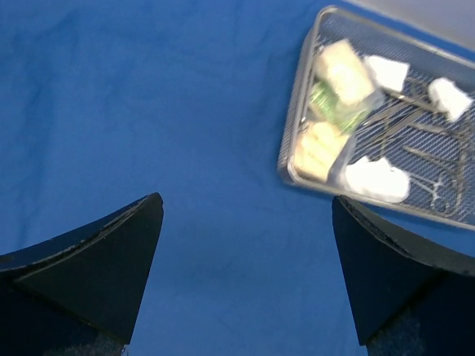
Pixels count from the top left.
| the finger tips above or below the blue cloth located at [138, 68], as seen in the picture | below |
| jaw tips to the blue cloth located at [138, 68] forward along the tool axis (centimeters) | 28.6 |
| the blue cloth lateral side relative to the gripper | left |
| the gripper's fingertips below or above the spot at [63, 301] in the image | above |
